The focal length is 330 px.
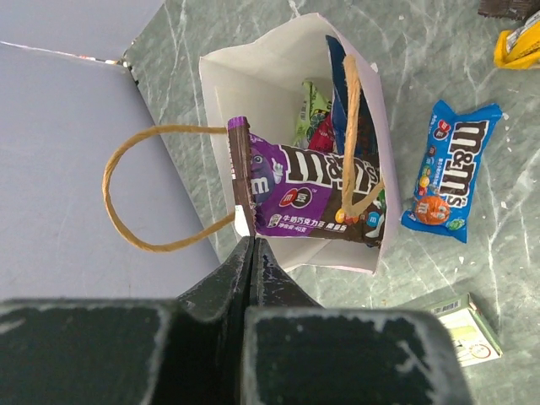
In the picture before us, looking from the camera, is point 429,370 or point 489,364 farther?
point 489,364

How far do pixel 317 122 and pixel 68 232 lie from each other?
320mm

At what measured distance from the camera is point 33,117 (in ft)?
1.396

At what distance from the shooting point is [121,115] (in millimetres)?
537

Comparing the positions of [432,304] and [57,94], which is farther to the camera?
[57,94]

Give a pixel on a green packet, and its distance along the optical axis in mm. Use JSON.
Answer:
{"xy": [310, 110], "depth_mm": 329}

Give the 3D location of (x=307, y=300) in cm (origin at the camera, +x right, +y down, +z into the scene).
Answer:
(0.9, 2.3, 8.0)

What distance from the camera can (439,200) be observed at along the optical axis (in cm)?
31.9

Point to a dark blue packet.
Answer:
[342,93]

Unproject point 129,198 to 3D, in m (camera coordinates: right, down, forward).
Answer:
(-0.203, -0.009, 0.480)

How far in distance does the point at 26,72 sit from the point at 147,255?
300mm

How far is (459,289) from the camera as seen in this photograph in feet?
1.134

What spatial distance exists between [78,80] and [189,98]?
0.177 meters

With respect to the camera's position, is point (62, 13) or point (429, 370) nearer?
point (429, 370)

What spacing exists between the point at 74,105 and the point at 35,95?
0.049 m

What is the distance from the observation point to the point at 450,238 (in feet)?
1.120

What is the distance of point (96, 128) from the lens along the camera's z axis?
491mm

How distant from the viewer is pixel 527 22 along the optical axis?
0.876ft

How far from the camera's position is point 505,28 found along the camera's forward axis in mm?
290
